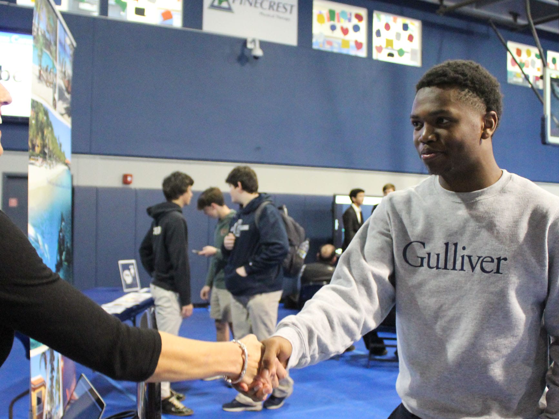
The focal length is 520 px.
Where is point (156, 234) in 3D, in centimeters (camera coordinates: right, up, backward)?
(-106, -21, -447)

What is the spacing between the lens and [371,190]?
10.3 meters

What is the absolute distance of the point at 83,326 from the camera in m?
1.07

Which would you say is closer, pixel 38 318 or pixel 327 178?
pixel 38 318

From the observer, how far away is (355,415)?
13.1 feet

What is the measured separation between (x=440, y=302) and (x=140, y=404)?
1.21 meters

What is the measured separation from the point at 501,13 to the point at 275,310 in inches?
379

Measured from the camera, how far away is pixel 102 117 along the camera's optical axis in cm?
828

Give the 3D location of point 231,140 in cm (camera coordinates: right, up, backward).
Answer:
(-85, 122, -918)

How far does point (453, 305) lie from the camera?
1519 mm

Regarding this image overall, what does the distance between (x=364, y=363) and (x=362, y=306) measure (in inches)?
164

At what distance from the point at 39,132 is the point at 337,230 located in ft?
23.1

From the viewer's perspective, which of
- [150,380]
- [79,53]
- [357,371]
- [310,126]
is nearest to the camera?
[150,380]

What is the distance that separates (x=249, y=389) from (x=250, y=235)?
2819 mm

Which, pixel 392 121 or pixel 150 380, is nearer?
pixel 150 380

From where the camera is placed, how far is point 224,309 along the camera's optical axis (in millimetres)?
4768

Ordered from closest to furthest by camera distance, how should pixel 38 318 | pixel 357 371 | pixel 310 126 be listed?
pixel 38 318
pixel 357 371
pixel 310 126

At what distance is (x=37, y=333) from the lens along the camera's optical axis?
1.03m

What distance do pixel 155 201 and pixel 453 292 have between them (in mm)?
7406

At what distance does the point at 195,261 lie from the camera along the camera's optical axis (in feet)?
29.2

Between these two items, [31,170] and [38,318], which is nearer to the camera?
[38,318]

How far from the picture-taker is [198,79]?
29.3 ft

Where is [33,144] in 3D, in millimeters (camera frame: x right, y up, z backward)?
(-1285, 340, -2695)
